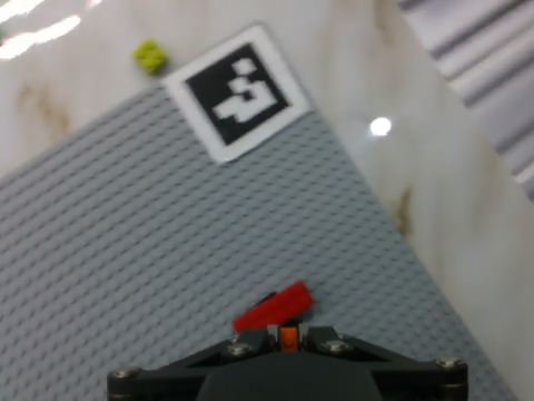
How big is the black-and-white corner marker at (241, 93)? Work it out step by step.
True size: about 7.2 cm
Opposite edges: (190, 125), (286, 66)
Size in the image = sqrt((286 - 190)^2 + (125 - 66)^2) = 113 px
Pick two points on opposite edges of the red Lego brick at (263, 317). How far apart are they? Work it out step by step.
True size: about 4.8 cm
Opposite edges: (238, 332), (309, 292)
Size in the image = sqrt((309 - 238)^2 + (332 - 292)^2) = 81 px
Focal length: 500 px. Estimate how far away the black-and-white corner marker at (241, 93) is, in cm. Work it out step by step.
Depth = focal length * true size / size in the image = 500 * 7.2 / 113 = 31.9 cm
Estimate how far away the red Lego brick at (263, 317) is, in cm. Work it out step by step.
Depth = focal length * true size / size in the image = 500 * 4.8 / 81 = 29.6 cm
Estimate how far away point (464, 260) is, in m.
0.334
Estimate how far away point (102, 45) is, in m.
0.316
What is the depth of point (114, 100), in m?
0.315
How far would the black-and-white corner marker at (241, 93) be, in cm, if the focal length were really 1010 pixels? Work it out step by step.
Depth = focal length * true size / size in the image = 1010 * 7.2 / 113 = 64.4 cm
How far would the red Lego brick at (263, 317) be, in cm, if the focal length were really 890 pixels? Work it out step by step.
Depth = focal length * true size / size in the image = 890 * 4.8 / 81 = 52.7 cm
